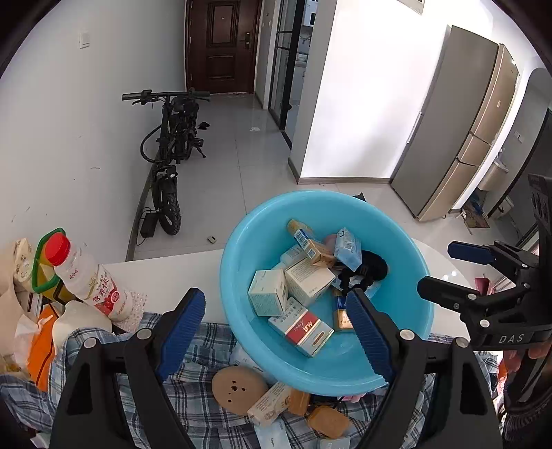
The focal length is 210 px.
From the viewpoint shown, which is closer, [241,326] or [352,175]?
[241,326]

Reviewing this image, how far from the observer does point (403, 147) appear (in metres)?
1.54

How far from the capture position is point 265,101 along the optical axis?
105.71 inches

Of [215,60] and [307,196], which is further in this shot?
[215,60]

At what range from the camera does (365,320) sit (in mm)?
87

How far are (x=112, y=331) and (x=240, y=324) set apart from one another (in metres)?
0.27

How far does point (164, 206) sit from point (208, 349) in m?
1.04

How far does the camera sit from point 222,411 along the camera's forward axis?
0.22 metres

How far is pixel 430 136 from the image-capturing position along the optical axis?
121.7cm

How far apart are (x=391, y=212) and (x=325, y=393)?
1762 mm

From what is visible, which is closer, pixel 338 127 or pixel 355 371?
pixel 355 371

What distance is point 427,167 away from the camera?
133.2 centimetres

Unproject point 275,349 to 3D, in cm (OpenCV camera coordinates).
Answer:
(0.0, 16.3, 26.6)

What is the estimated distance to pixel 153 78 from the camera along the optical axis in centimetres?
132.0

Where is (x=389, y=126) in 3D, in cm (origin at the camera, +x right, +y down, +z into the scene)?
(90.3, -84.6, 134.9)

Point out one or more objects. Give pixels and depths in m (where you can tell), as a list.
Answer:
- red cap [57,249]
- plaid cloth [193,408]
- black bike [172,152]
- light blue basin [407,269]: 0.295 m
- round tan disc [237,385]: 0.227 m

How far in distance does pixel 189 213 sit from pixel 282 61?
2005mm

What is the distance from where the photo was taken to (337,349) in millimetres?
289
